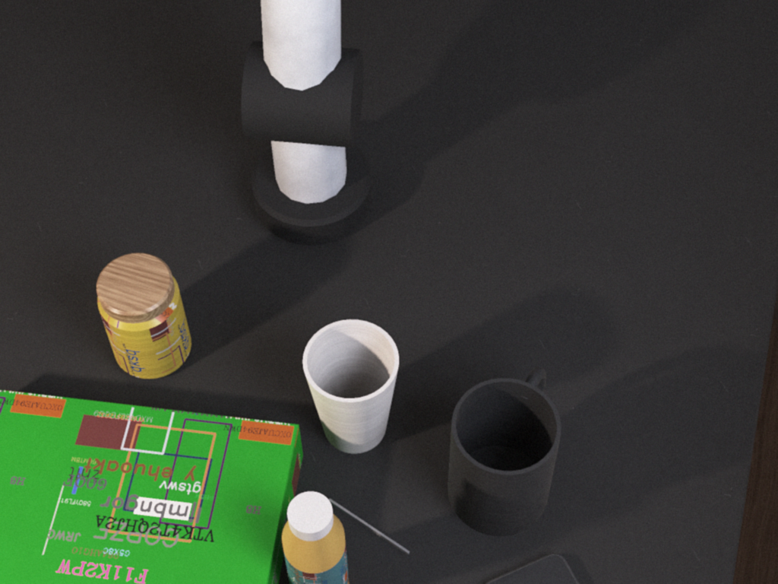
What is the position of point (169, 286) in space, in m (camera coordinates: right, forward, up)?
(-0.168, 1.039, 0.004)

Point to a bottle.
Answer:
[314, 542]

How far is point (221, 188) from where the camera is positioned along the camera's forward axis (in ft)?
3.990

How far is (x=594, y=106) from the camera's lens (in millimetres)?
1266

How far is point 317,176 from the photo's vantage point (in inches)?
44.59

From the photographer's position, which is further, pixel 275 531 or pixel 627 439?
pixel 627 439

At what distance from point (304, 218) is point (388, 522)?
275 mm

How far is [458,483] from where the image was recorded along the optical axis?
993 millimetres

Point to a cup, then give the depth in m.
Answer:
(352, 374), 1.064 m

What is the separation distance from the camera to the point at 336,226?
1160 mm

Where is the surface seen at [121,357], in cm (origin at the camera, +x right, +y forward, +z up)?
(-21.3, 108.3, -5.2)

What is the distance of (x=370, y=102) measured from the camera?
1.271 m

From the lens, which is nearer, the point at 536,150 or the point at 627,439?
the point at 627,439

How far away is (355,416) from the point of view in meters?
1.001

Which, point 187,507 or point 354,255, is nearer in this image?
point 187,507

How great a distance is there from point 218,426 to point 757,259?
485 millimetres

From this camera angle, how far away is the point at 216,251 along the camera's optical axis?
117.7cm

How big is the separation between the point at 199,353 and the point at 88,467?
15.4 cm

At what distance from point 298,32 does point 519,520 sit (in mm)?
400
